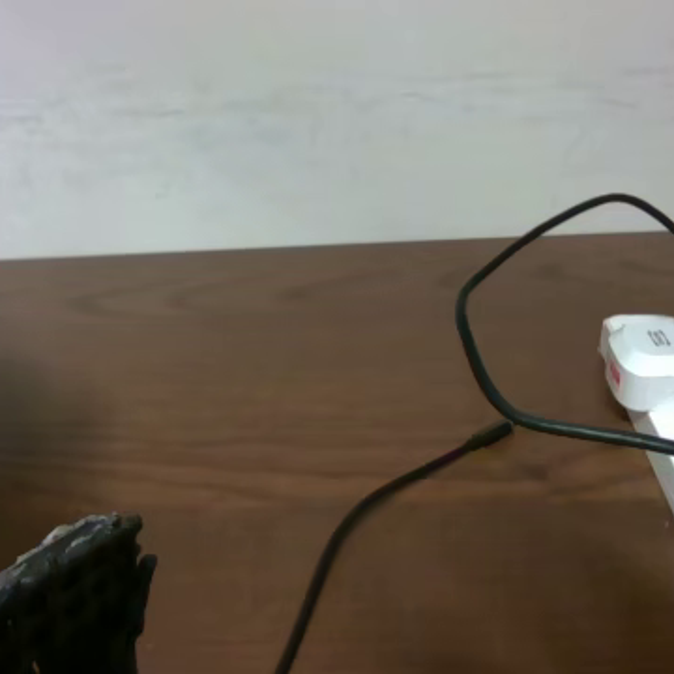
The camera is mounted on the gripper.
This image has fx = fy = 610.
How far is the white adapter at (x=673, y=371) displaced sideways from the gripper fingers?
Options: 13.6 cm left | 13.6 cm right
13.6 cm right
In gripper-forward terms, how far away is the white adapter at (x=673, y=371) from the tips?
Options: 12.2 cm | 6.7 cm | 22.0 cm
22.0 cm
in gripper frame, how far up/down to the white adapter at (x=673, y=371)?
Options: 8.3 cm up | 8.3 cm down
8.3 cm down
